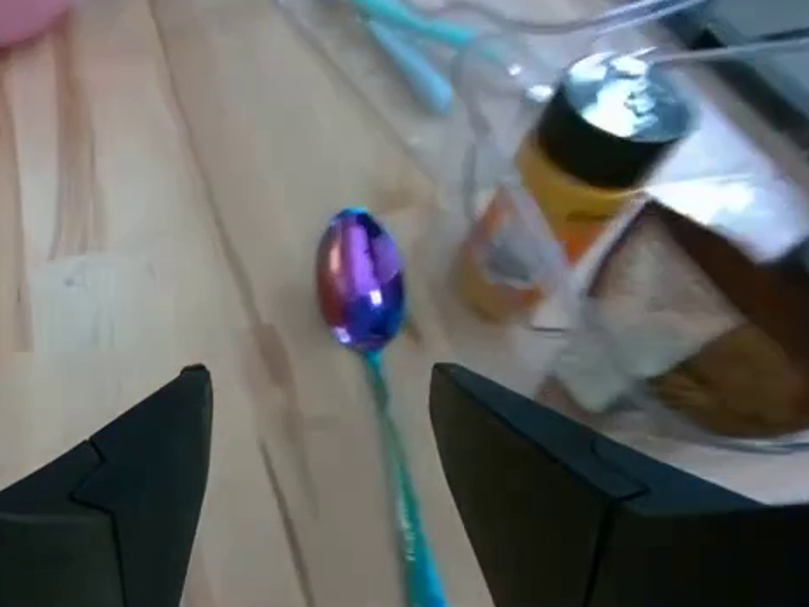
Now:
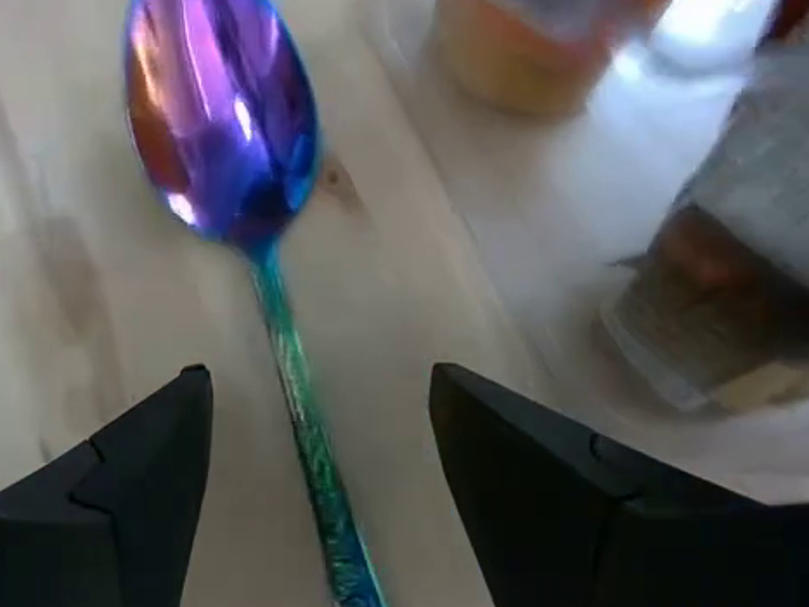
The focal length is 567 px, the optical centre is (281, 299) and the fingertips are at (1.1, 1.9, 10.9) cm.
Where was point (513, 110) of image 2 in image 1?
[490, 317]
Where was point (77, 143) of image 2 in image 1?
[275, 287]
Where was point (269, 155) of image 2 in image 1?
[382, 307]
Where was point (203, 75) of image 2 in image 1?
[362, 273]
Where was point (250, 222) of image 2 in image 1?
[369, 340]
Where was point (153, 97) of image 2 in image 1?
[335, 278]
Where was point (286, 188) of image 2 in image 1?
[387, 323]
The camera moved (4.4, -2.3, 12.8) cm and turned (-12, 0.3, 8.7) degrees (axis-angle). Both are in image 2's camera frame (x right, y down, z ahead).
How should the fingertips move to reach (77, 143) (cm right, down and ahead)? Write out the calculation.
In image 1: (275, 287)
Lens distortion: small
Without the rotation = (275, 287) rotated by (12, -0.3, -8.7) degrees = (261, 168)
Shift in x = 261 − 77 = 184 px
Pixels from centre = 261 − 281 = -20 px
Depth = (focal length × move right − pixels from centre × move ahead) ÷ shift = (567 × 4.4 − (-20) × 12.8) ÷ 184 = (2494.8 − (-256)) ÷ 184 = 2750.8 ÷ 184 = 15.0 cm
Right of the camera = (x − centre x) × depth ÷ focal length = (77 − 281) × 15.0 ÷ 567 = -5.4 cm
Down from the camera = (y − centre y) × depth ÷ focal length = (143 − 299) × 15.0 ÷ 567 = -4.1 cm
Offset = (right, down, depth) − fingertips = (-5.4, -4.1, 15.0) − (1.1, 1.9, 10.9) = (-6.5, -6.0, 4.1) cm
Between the fingers? no
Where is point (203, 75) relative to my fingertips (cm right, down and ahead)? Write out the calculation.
In image 1: (362, 273)
Lens distortion: small
Without the rotation = (362, 273) rotated by (12, -0.3, -8.7) degrees = (347, 139)
Shift in x = 347 − 203 = 144 px
Pixels from centre = 347 − 281 = 66 px
Depth = (focal length × move right − pixels from centre × move ahead) ÷ shift = (567 × 4.4 − 66 × 12.8) ÷ 144 = (2494.8 − 844.8) ÷ 144 = 1650 ÷ 144 = 11.5 cm
Right of the camera = (x − centre x) × depth ÷ focal length = (203 − 281) × 11.5 ÷ 567 = -1.6 cm
Down from the camera = (y − centre y) × depth ÷ focal length = (75 − 299) × 11.5 ÷ 567 = -4.5 cm
Offset = (right, down, depth) − fingertips = (-1.6, -4.5, 11.5) − (1.1, 1.9, 10.9) = (-2.7, -6.4, 0.6) cm
Between the fingers? no
